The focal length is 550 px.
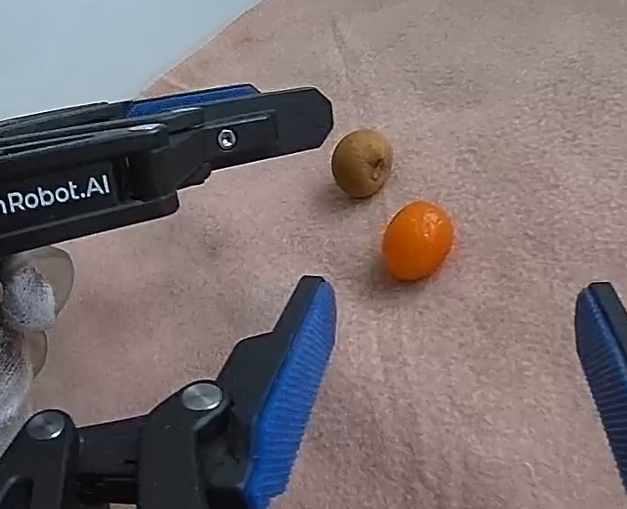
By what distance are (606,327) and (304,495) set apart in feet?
0.382

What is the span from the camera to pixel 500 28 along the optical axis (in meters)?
0.250

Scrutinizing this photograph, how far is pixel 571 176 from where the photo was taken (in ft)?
0.620

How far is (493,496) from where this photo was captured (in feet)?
0.466

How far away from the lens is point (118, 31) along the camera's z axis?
1.003 feet

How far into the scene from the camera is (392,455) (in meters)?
0.163

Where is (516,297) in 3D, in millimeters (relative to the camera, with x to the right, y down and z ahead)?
(67, 16, 175)

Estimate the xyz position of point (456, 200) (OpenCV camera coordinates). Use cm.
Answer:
(5.6, -2.1, 20.8)

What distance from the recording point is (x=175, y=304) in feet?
0.778

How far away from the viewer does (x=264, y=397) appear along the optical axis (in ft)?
0.283

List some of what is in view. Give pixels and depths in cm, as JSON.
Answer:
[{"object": "brown fruit", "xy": [362, 163], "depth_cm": 21.6}]

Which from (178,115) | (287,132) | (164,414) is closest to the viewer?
(164,414)

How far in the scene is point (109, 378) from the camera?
0.228m

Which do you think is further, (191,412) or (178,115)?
(178,115)

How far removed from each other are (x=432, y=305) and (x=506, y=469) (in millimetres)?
64

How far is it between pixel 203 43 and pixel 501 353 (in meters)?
0.281

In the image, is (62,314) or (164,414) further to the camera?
(62,314)

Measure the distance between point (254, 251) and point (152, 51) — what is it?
0.175 m
